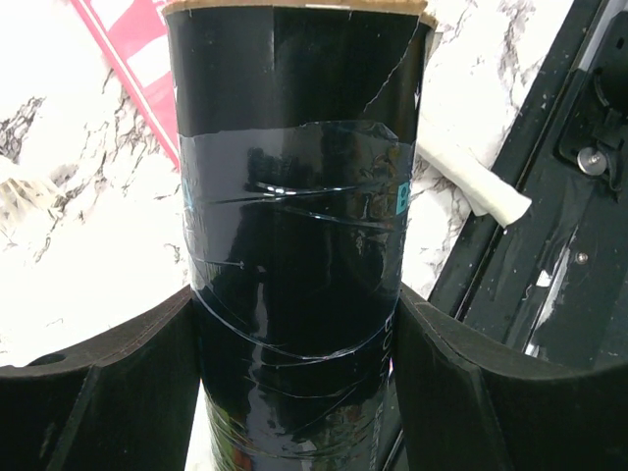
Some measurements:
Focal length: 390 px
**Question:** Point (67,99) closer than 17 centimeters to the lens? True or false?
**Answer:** False

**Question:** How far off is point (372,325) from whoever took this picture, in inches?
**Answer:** 4.3 inches

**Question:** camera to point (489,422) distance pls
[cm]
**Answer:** 6.5 centimeters

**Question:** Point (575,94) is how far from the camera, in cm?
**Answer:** 39.5 centimeters

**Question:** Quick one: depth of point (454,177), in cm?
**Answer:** 32.4 centimeters

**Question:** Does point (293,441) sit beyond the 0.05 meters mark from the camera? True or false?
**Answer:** True

